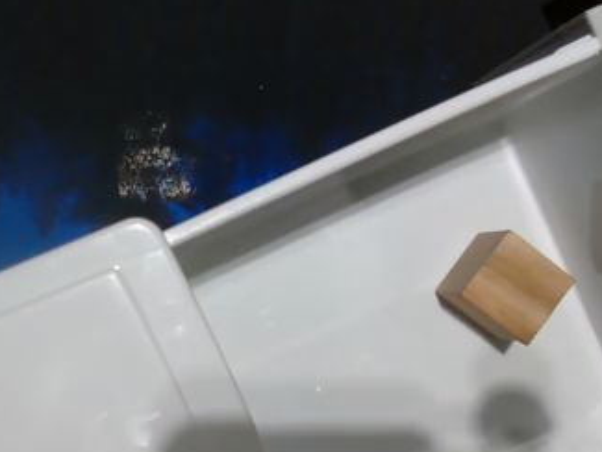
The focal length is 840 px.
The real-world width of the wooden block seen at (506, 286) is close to 3.8 cm.
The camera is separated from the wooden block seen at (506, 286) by 29.6 cm.
